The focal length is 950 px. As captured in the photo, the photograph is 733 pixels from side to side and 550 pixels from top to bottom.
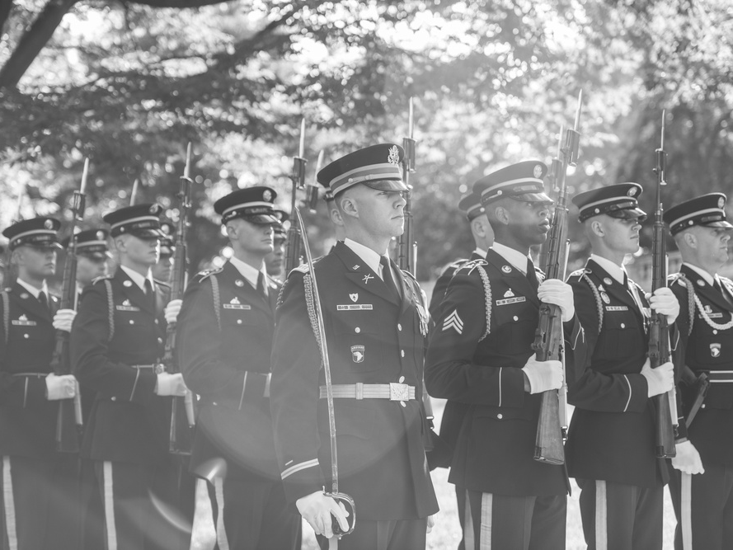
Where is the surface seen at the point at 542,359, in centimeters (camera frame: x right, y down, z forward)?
(78, 38, 421)

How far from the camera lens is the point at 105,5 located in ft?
38.3

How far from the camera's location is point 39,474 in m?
6.27

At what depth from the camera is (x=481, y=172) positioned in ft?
63.1

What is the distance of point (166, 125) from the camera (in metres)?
9.73

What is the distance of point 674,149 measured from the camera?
63.1ft

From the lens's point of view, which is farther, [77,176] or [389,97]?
[77,176]

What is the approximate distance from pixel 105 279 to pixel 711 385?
3.82 m

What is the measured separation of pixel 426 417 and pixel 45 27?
328 inches

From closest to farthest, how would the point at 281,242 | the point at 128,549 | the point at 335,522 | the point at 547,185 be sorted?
the point at 335,522, the point at 128,549, the point at 281,242, the point at 547,185

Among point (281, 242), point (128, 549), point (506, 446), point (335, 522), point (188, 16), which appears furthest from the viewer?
point (188, 16)

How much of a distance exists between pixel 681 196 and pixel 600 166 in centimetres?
203

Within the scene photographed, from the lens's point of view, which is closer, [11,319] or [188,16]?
[11,319]

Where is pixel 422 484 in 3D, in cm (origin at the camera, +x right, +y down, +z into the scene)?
(22, 84, 380)

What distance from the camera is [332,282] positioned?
12.8ft

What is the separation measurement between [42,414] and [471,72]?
563cm

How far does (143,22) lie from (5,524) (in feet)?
27.5

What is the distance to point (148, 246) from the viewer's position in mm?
6366

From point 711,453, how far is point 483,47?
545 cm

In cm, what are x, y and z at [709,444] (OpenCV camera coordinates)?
(200, 99, 553)

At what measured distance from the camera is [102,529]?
19.8 feet

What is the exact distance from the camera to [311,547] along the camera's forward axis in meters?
7.44

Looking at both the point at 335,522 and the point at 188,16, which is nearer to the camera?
the point at 335,522
